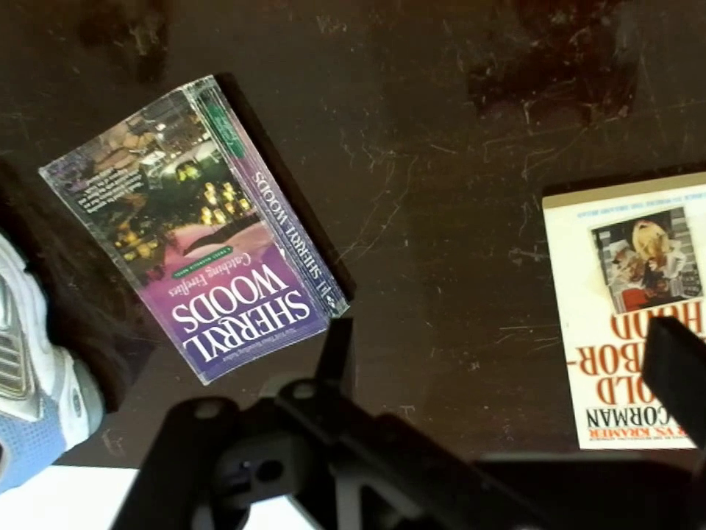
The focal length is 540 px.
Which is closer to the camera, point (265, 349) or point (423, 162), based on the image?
point (423, 162)

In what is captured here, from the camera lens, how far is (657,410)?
330 mm

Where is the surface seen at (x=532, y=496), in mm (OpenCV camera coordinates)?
(28, 37, 83)

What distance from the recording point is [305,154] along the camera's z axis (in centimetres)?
34.7

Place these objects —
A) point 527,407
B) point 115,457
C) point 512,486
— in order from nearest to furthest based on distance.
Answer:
point 512,486
point 527,407
point 115,457

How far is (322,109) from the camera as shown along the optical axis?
331mm

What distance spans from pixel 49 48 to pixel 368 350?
0.975ft

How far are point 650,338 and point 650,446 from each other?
0.800 feet

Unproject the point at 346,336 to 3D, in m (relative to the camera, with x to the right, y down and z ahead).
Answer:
(-0.001, 0.019, 0.146)

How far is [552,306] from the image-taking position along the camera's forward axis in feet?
1.117

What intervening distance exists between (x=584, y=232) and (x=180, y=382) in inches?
14.41

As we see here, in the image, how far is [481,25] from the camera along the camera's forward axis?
280 mm

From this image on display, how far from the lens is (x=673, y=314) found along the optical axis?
0.299 m

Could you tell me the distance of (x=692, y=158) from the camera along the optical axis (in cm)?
27.4

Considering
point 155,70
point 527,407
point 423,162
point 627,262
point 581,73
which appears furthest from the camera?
point 527,407

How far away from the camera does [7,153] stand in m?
0.431

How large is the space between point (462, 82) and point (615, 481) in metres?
0.251

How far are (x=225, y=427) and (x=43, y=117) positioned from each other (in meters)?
0.381

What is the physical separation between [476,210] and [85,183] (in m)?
0.235

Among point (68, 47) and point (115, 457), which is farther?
point (115, 457)

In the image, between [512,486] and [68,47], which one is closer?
[512,486]

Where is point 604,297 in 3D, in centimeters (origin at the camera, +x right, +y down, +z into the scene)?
(14.8, 1.9, 30.7)

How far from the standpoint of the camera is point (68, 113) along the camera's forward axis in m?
0.396
